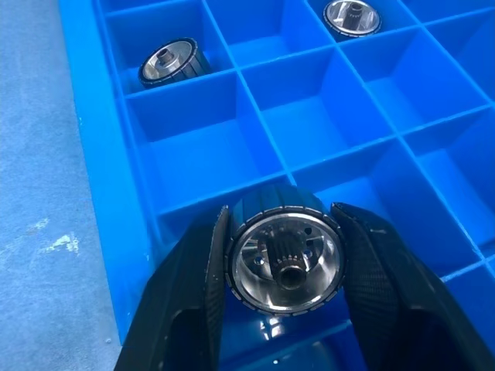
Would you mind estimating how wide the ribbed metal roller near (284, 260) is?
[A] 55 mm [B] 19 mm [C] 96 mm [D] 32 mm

[D] 32 mm

